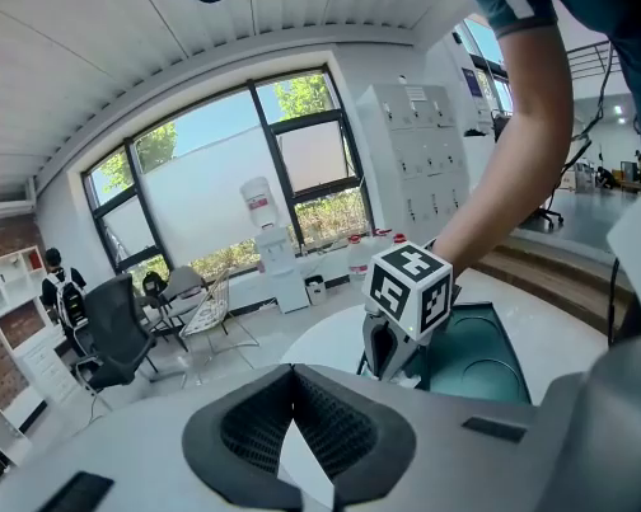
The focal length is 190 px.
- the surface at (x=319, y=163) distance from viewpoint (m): 2.79
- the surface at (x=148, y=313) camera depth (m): 2.02
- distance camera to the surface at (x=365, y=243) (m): 2.57
